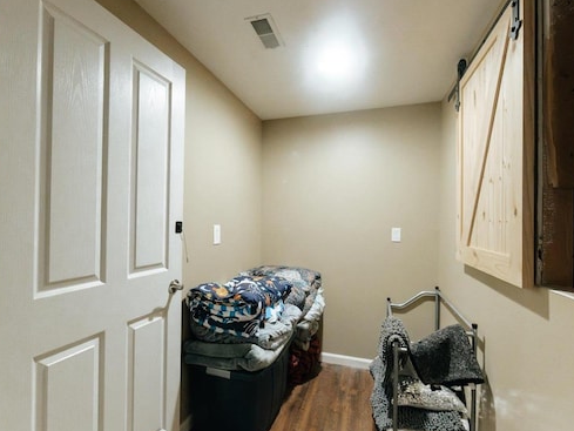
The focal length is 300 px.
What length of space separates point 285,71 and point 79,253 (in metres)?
1.72

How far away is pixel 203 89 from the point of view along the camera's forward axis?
79.4 inches

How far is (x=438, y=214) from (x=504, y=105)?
4.75 ft

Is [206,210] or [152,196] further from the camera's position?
[206,210]

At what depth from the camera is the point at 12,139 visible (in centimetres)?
84

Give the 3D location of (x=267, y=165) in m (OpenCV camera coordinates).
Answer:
(-0.22, -0.51, 3.04)

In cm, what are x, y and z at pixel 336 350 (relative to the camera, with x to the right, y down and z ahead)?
(45, 128, 282)

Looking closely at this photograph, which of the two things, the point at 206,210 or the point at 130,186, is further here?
the point at 206,210

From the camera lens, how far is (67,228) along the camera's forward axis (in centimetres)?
99

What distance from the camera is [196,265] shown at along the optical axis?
191 cm

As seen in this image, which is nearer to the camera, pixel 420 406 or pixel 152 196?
pixel 152 196

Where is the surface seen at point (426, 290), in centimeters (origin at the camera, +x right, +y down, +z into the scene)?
(119, 65, 264)

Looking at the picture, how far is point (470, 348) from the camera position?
152 cm

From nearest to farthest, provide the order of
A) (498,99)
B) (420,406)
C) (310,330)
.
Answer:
(498,99) < (420,406) < (310,330)

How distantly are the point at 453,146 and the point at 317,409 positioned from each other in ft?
6.96

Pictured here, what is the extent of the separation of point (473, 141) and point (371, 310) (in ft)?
5.47

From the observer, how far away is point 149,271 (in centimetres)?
136

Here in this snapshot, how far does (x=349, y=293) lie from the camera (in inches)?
110

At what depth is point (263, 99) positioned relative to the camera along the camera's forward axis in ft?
8.42

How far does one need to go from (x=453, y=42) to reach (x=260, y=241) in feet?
7.11

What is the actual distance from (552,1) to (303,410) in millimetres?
2450

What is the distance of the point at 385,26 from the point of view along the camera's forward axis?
1.64 metres

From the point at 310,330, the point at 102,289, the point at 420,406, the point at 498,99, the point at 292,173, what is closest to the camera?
the point at 102,289
